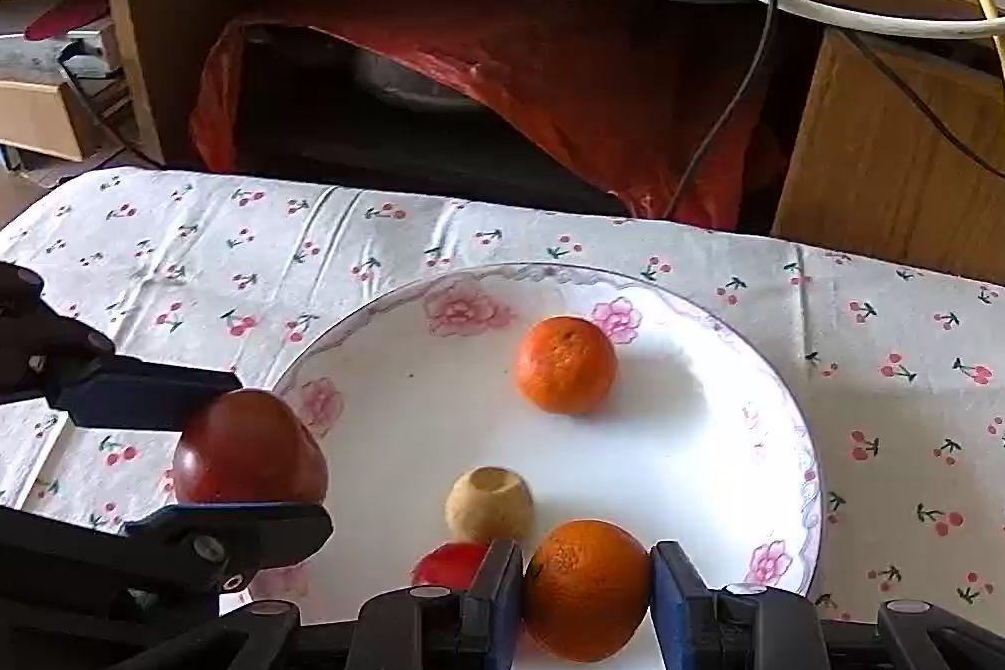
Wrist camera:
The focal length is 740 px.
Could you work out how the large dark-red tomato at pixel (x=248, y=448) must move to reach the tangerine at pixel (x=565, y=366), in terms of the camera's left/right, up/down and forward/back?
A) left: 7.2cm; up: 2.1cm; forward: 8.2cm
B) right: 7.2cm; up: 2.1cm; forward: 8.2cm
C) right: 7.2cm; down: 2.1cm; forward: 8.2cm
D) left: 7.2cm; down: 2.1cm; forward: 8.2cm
B
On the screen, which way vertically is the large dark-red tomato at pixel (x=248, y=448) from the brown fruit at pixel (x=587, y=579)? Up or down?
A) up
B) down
A
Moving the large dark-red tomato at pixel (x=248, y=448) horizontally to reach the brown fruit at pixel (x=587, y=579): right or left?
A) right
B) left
A
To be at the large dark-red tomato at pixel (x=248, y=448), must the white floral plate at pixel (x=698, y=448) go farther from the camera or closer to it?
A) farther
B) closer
B
